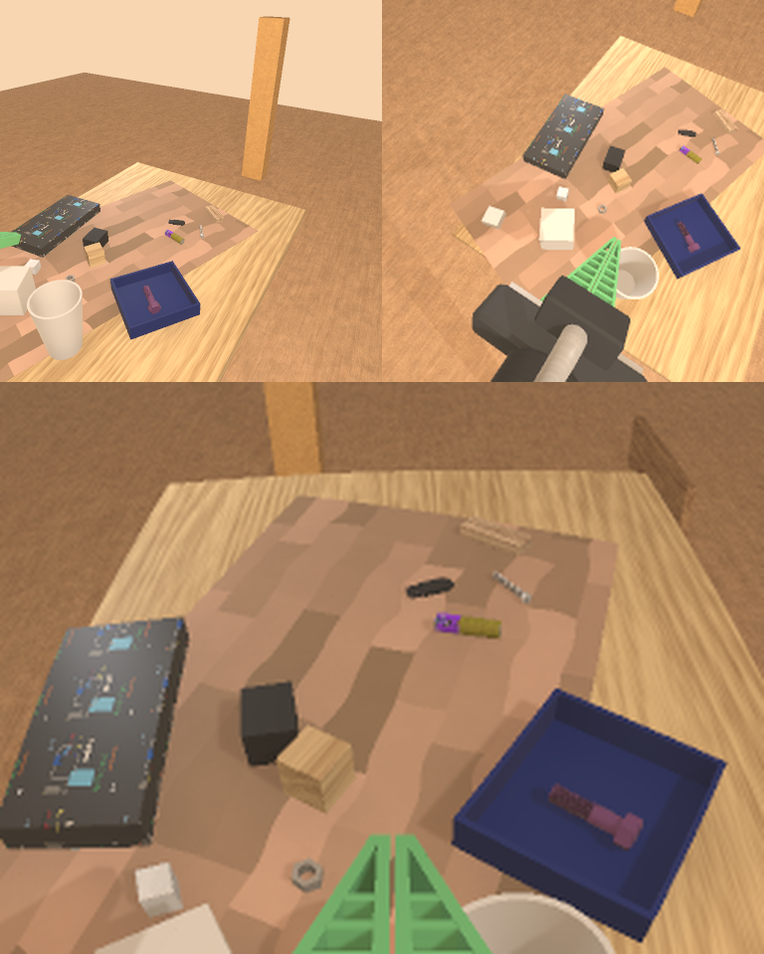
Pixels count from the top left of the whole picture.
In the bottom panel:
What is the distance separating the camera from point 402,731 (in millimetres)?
465

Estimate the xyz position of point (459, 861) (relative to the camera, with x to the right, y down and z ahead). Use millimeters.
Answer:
(43, 109, 387)

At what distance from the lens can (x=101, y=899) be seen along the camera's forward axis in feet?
1.227

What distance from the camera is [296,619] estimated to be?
562mm

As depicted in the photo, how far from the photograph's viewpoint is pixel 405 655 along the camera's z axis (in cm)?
52.3

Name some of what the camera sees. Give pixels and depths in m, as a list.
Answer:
- bolt (600, 817): 0.383 m
- nut (302, 870): 0.383 m

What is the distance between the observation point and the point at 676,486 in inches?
84.57

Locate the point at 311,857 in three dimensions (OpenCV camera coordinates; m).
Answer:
(-0.041, 0.109, 0.393)

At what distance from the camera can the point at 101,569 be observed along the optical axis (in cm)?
227.8

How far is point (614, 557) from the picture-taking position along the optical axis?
2.007 ft

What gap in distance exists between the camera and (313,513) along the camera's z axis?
0.693 metres
